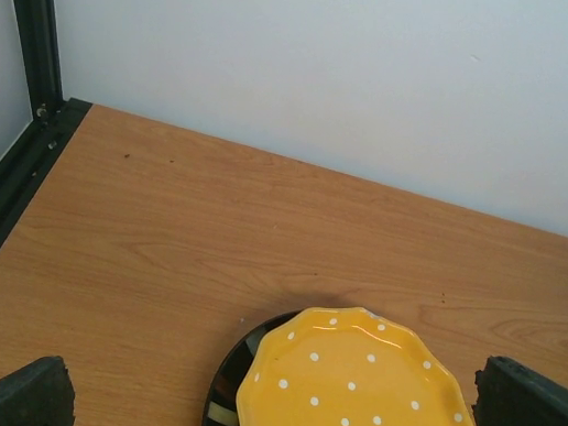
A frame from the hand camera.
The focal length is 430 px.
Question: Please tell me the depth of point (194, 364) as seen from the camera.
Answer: It's 35.7 cm away.

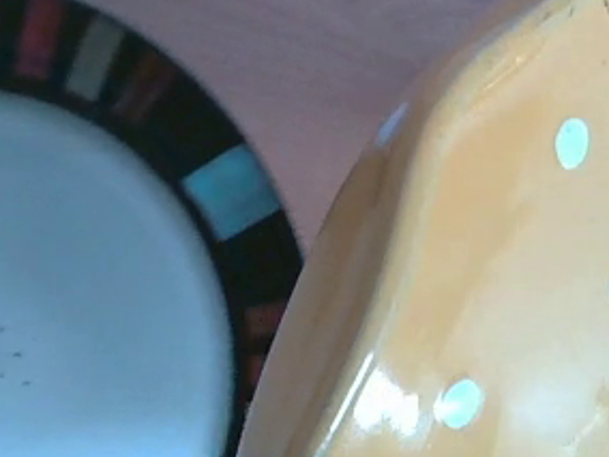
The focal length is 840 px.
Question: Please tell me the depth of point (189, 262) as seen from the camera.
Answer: It's 28.5 cm away.

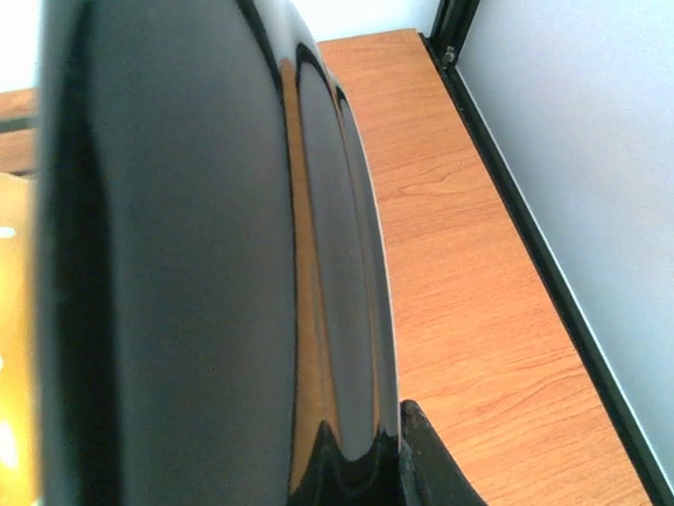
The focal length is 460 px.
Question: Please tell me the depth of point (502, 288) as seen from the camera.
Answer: It's 37.2 cm away.

